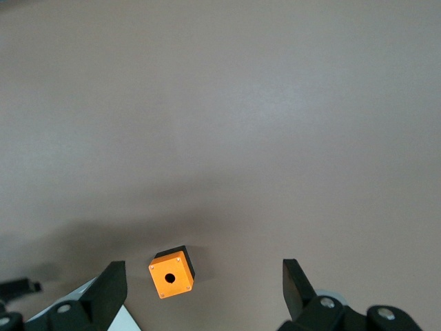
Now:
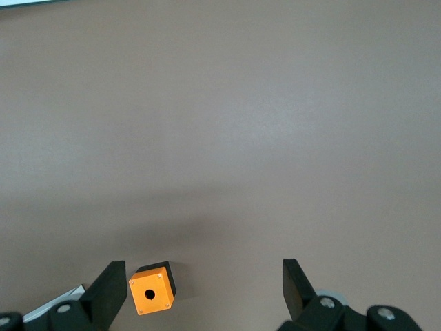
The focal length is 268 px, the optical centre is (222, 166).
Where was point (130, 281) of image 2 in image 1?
[150, 267]
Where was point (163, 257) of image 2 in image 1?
[180, 242]
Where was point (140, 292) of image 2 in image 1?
[160, 277]
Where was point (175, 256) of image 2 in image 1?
[191, 240]
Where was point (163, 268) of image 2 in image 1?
[181, 252]
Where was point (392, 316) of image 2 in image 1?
on the gripper
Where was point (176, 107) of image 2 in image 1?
[182, 91]
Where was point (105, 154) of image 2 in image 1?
[114, 143]
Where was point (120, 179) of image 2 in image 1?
[131, 168]
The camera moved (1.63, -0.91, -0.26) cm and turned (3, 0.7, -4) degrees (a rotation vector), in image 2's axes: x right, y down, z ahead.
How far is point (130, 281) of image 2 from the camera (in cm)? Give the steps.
In image 1: (150, 267)
Lens distortion: small
Corrected for the turn = (150, 267) rotated by (-3, -0.7, 4) degrees = (137, 278)
Shift in x = 137 - 130 = 7 px, too small to triangulate
Estimated depth ≈ 55.2 cm
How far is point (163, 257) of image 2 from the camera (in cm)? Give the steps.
In image 1: (180, 242)
Lens distortion: small
Corrected for the turn = (180, 242) rotated by (-3, -0.7, 4) degrees = (170, 254)
Shift in x = 170 - 163 = 7 px, too small to triangulate
Estimated depth ≈ 61.0 cm
